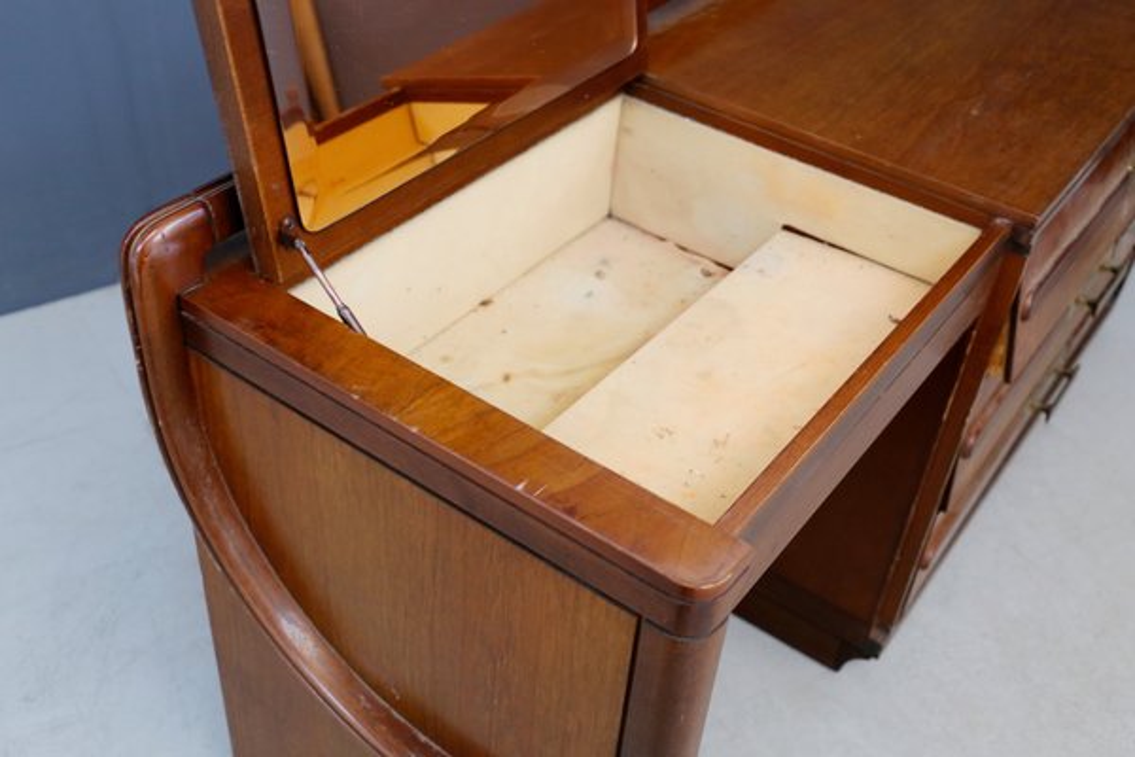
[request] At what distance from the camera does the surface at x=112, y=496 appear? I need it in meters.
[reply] Looks like 2.05m.
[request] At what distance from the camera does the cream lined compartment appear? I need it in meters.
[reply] Looks like 1.61m.
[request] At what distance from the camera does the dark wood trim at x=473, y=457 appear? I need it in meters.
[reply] Looks like 1.19m.
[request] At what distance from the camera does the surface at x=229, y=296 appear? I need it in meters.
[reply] Looks like 1.29m.
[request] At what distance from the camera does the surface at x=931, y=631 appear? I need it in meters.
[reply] Looks like 1.97m.
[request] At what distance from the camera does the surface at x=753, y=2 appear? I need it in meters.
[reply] Looks like 1.79m.
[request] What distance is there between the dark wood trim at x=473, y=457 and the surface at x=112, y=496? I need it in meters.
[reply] Straight line: 0.98m.
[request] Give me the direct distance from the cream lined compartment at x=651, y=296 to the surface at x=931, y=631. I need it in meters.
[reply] Straight line: 0.60m.
